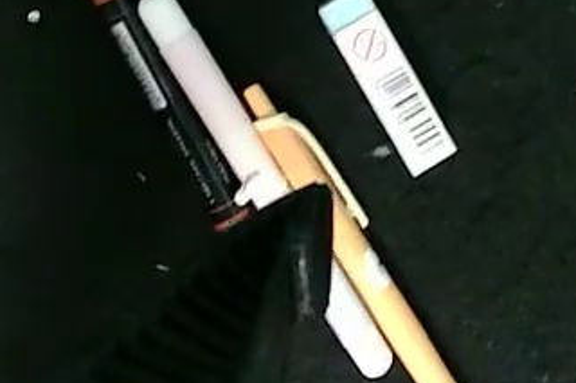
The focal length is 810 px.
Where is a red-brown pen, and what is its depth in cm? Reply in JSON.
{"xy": [130, 51], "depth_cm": 25.0}
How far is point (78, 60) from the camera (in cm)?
25.2
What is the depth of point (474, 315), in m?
0.280
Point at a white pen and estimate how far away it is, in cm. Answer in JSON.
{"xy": [220, 114], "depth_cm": 25.3}
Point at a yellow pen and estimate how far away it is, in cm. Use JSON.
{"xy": [382, 320], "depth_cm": 27.0}
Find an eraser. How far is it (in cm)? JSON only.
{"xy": [389, 80], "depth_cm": 26.2}
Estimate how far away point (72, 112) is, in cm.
25.3
